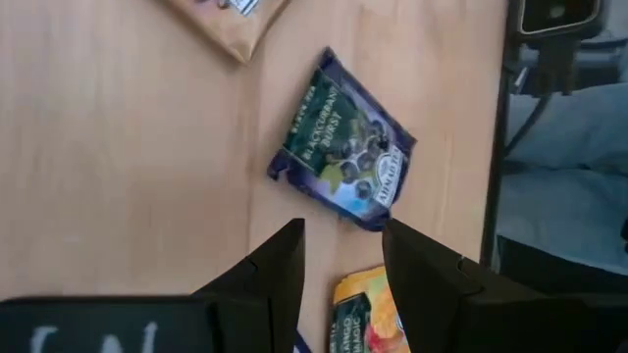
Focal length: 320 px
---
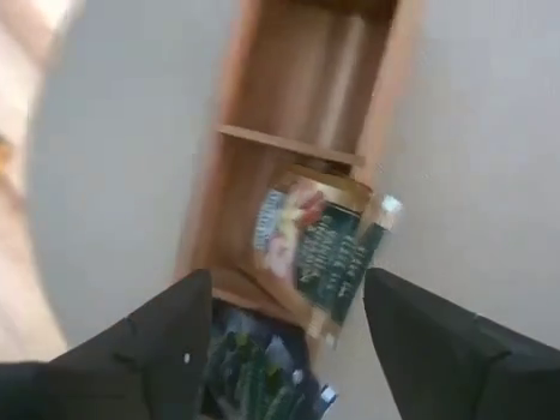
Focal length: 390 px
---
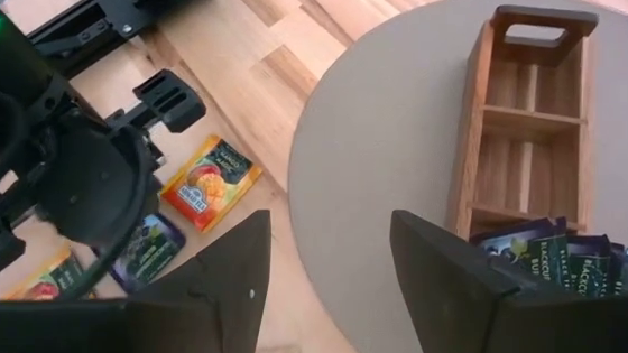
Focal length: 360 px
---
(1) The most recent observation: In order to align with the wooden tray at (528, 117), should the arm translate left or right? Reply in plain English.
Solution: I'm going with right.
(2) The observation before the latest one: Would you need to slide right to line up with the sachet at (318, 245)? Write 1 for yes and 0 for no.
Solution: 1
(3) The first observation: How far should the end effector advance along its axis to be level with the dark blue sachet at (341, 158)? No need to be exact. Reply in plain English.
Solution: Estimated 4 cm.
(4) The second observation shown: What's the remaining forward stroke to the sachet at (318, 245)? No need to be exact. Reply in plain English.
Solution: Something like 5 cm.
